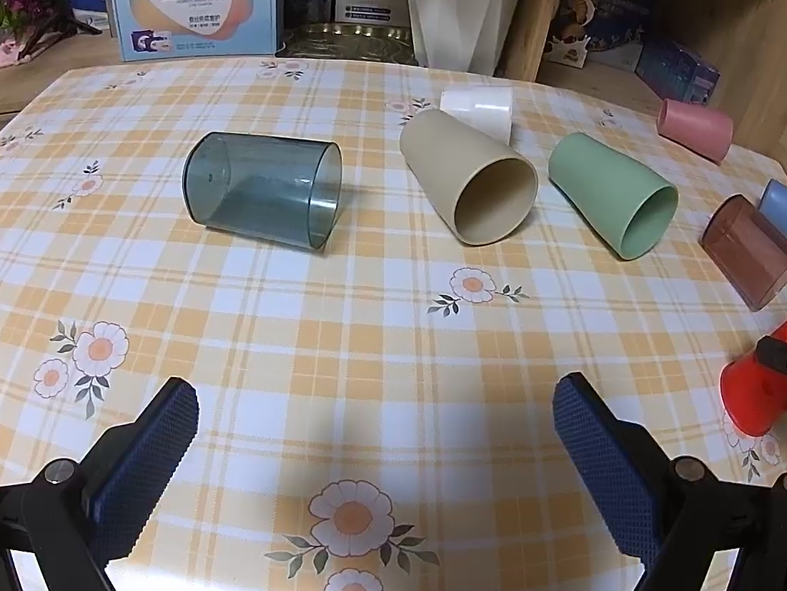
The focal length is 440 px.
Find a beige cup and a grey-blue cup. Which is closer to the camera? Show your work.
Beige cup: at (489, 210), depth ≈ 32.7 cm
Grey-blue cup: at (266, 187), depth ≈ 25.5 cm
Compare the depths: 25.5 < 32.7
Answer: grey-blue cup
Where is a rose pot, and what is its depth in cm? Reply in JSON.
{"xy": [461, 10], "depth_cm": 49.0}
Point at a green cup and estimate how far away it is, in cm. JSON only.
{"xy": [627, 204], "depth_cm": 28.1}
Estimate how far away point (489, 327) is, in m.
0.263
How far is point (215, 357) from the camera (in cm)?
23.1
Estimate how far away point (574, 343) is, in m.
0.258
